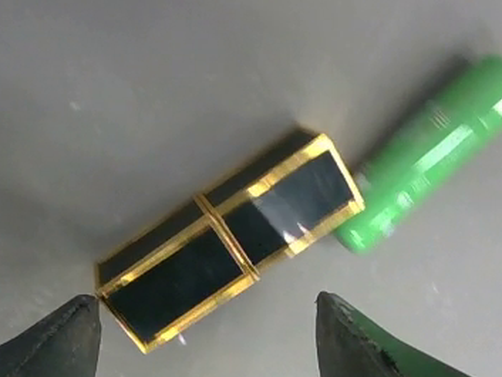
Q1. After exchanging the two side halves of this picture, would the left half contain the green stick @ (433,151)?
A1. Yes.

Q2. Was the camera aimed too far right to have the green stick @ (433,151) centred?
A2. No.

